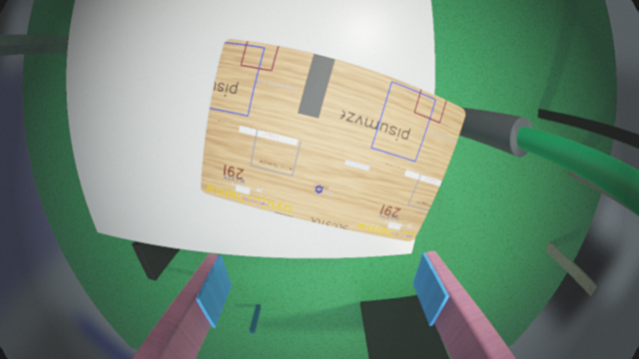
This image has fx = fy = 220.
[INFO] the point at (459, 174) z-depth: 136.1 centimeters.
[INFO] the point at (313, 341) range from camera: 203.3 centimeters.
[INFO] more distant: the point at (343, 79) or the point at (233, 259): The point at (233, 259).
[INFO] farthest of the point at (302, 121) and the point at (337, 251): The point at (337, 251).
[INFO] the point at (337, 251) / the point at (233, 259) distance: 145.3 centimeters.
[INFO] depth to the point at (120, 193): 40.9 centimeters.
